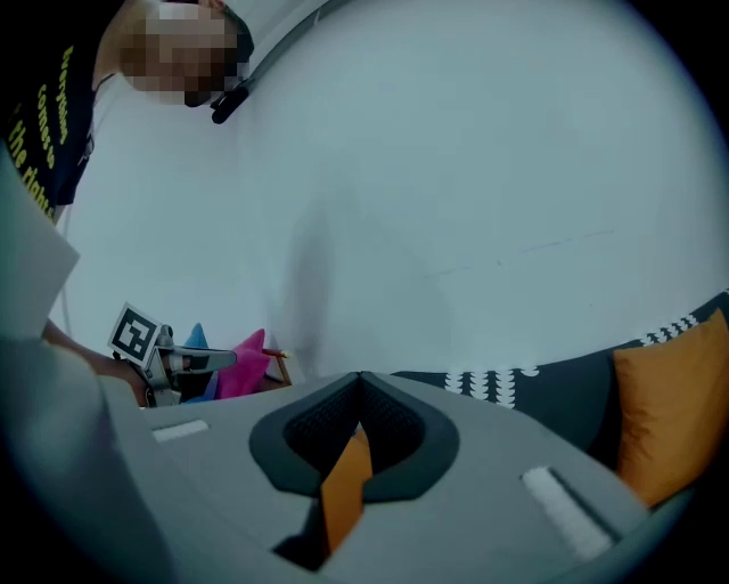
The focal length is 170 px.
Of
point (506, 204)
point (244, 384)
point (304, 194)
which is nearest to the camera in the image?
point (506, 204)

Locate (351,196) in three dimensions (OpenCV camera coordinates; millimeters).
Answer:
(-43, -289, 494)

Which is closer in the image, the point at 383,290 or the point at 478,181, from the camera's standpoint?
the point at 478,181

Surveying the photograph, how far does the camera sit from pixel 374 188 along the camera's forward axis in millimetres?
452

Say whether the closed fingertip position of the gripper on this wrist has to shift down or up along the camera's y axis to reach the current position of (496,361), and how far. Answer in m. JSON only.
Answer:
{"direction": "down", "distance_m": 0.131}

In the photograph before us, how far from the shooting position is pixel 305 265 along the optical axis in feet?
2.139

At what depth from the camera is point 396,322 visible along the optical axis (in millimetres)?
498

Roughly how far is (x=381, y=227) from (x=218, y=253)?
810 millimetres

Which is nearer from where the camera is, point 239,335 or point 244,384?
point 244,384

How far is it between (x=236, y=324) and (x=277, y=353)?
35.8 centimetres

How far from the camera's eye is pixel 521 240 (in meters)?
0.299

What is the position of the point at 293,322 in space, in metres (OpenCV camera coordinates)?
(-0.340, 0.152, 0.769)

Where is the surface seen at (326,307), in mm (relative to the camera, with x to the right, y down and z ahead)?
(-147, 66, 637)

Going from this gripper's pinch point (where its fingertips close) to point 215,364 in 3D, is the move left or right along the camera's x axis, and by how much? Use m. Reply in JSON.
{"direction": "left", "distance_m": 0.220}

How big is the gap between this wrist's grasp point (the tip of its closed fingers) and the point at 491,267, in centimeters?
39.7

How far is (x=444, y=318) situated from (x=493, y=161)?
0.407 meters

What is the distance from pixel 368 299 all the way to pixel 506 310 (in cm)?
37.9

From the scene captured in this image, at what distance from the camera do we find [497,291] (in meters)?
0.347

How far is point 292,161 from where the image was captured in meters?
0.596

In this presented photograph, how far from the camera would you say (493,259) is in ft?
1.114

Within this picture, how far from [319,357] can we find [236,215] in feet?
2.914

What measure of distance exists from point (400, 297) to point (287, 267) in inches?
20.29

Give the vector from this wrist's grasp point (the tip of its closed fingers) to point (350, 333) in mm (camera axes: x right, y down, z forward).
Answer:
(-47, 103, 495)

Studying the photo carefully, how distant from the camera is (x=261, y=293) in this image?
872 mm

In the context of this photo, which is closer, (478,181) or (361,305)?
(478,181)

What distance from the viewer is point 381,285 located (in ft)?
1.650

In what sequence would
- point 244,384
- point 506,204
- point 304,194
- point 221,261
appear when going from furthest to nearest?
point 221,261 > point 304,194 > point 244,384 > point 506,204
